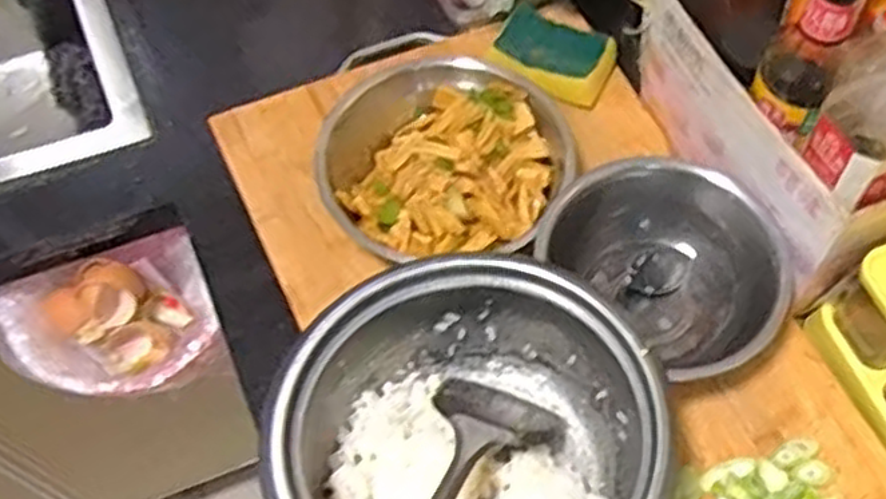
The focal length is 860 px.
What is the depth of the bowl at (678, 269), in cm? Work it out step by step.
Endpoints: (582, 175), (769, 347)
True span ≈ 18.9 cm
Span in pixels = √((769 − 582)² + (347 − 175)²) = 254 px
Distance from the camera = focal length × true span / span in pixels = 860 × 18.9 / 254 = 64.0 cm
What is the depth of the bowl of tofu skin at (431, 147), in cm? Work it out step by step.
Endpoints: (315, 164), (579, 164)
True span ≈ 20.7 cm
Span in pixels = 579 − 315 = 264 px
Distance from the camera = focal length × true span / span in pixels = 860 × 20.7 / 264 = 67.4 cm
